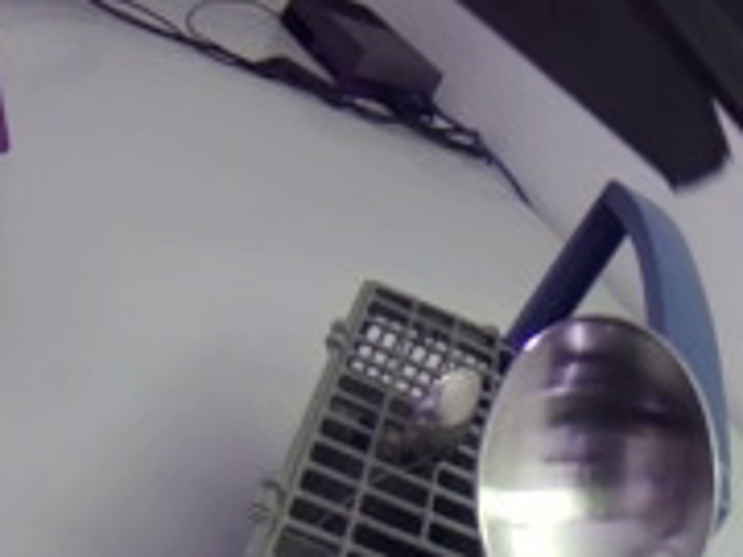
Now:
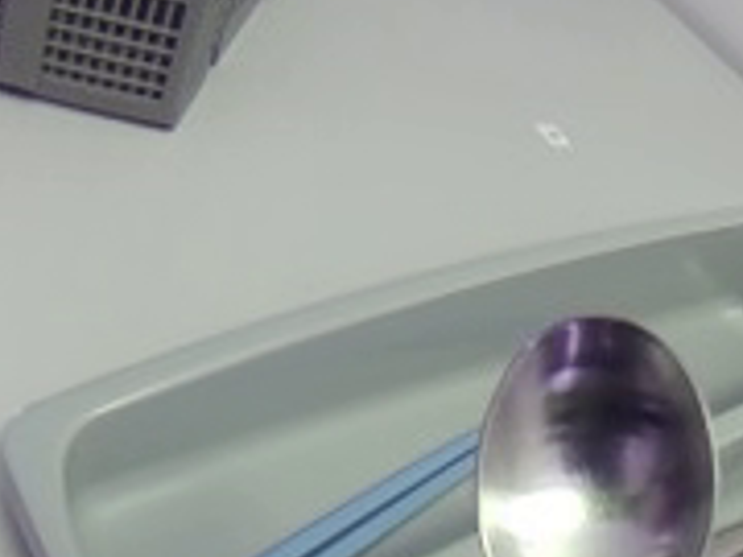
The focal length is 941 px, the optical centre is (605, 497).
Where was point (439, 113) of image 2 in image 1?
out of view
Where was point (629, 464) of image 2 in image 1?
moved
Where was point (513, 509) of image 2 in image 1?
moved
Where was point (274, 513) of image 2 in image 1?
out of view
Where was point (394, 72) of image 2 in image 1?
out of view
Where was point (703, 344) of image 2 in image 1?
out of view
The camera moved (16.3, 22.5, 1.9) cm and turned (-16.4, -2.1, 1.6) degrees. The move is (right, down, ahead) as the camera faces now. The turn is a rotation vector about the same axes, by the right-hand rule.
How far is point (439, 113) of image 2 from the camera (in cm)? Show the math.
In image 1: out of view, so can't triangulate
Depth ≈ 43.2 cm
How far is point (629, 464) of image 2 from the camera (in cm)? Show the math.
In image 1: it moved, so can't triangulate
Depth ≈ 10.6 cm
